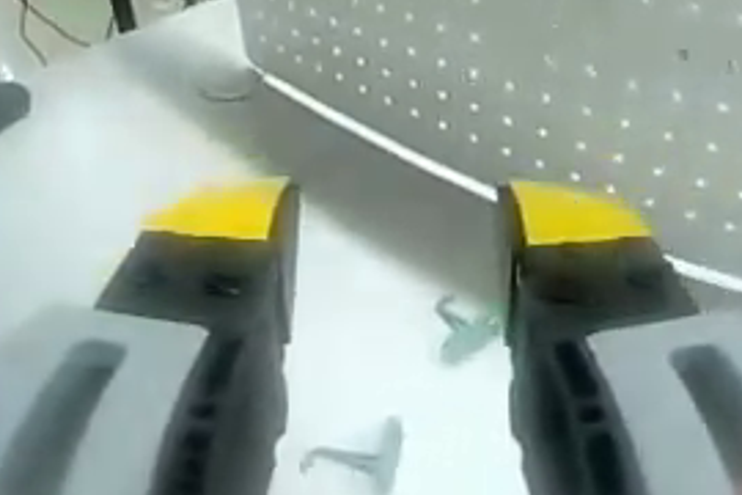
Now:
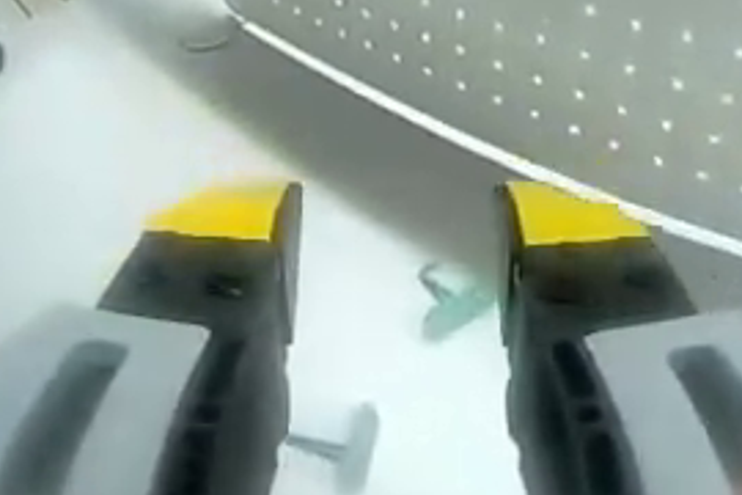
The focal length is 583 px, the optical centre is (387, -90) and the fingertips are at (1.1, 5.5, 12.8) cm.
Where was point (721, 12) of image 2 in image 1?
[707, 74]
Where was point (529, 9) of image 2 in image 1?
[536, 70]
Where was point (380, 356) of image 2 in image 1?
[402, 378]
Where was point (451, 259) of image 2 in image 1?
[465, 292]
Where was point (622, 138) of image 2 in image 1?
[618, 183]
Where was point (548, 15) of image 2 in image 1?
[553, 76]
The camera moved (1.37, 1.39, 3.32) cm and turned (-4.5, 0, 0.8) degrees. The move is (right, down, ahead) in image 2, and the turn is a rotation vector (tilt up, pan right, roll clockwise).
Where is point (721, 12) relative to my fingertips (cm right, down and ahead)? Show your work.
Same point in image 1: (707, 74)
Lens distortion: too large to triangulate
Estimated depth ≈ 21.7 cm
Right of the camera ≈ 14.3 cm
Down from the camera ≈ 4.4 cm
Offset = (right, down, depth) − fingertips = (14.3, 4.4, 21.7) − (1.1, 5.5, 12.8) = (13.2, -1.1, 8.9) cm
Between the fingers? no
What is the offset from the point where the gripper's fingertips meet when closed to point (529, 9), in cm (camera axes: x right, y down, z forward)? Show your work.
Same point in image 1: (536, 70)
Lens distortion: too large to triangulate
Estimated depth ≈ 28.9 cm
Right of the camera ≈ 7.3 cm
Down from the camera ≈ 5.1 cm
Offset = (right, down, depth) − fingertips = (7.3, 5.1, 28.9) − (1.1, 5.5, 12.8) = (6.2, -0.4, 16.1) cm
Between the fingers? no
